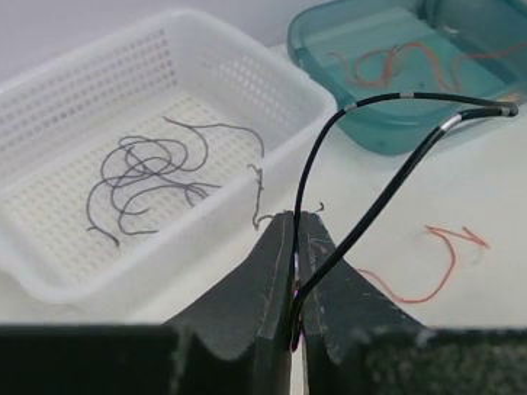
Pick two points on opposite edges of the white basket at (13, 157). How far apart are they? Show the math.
Physical size ≈ 26.4 cm
Edge pixels: (71, 54), (208, 250)
Size in pixels = √((208 − 71)² + (250 − 54)²) = 239 px
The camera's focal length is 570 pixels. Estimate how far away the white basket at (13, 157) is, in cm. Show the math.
Distance = focal length × physical size / size in pixels = 570 × 26.4 / 239 = 63.0 cm
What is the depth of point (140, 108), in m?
0.706
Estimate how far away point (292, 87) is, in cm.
63.7
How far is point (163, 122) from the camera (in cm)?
70.0
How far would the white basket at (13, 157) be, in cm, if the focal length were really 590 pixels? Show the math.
Distance = focal length × physical size / size in pixels = 590 × 26.4 / 239 = 65.2 cm
